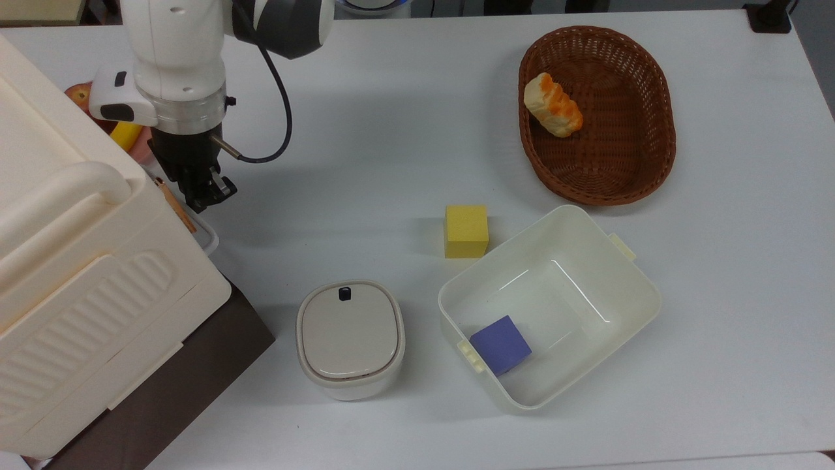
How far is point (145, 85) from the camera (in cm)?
55.4
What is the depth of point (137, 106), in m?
0.569
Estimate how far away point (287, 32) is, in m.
0.572
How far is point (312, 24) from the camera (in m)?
0.576
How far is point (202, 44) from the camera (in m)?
0.521
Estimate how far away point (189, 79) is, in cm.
54.8
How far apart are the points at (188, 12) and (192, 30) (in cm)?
1.7
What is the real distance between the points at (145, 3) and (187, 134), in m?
0.149
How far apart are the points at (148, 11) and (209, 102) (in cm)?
11.2
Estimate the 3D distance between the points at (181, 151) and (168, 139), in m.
0.020
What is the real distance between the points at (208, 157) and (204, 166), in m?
0.013
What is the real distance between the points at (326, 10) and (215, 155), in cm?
20.9
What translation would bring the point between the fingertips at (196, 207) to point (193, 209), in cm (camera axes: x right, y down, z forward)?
0.2, 0.2, -1.7
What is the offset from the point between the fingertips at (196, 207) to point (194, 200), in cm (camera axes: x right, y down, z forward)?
0.8, -0.9, -2.9
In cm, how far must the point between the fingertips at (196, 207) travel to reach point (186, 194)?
3.7
